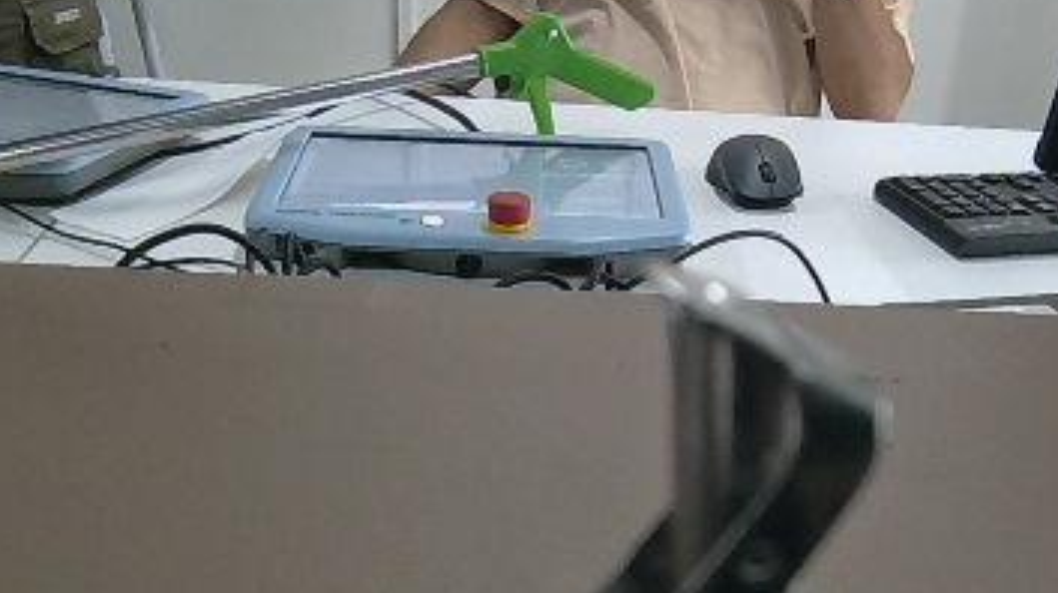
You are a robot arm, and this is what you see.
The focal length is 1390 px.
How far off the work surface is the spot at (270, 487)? 0.0 centimeters
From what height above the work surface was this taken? 25.7 centimeters
